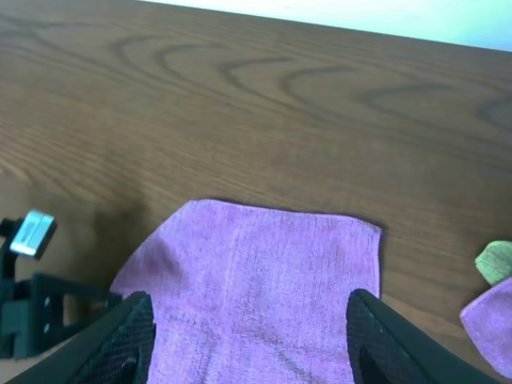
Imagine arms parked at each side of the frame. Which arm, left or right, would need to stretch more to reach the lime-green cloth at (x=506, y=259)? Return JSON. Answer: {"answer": "left"}
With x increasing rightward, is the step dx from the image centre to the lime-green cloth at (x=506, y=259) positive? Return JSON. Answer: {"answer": "yes"}
